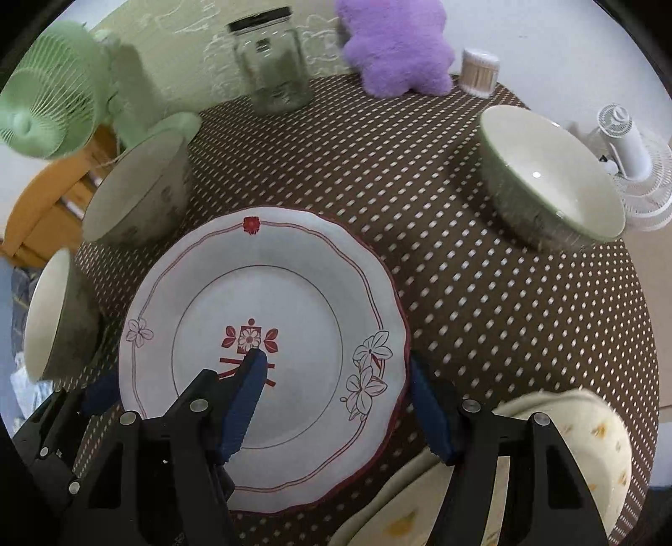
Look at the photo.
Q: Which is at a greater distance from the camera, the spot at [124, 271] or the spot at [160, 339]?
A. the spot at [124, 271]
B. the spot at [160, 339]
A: A
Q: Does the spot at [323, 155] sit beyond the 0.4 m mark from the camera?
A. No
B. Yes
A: A
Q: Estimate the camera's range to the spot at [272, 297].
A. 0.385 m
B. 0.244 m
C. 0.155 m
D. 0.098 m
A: C
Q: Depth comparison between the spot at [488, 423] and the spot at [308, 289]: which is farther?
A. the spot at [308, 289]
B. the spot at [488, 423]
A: A
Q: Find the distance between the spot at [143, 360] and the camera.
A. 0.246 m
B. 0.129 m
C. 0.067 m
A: B
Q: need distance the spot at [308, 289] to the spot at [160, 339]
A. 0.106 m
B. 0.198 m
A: A
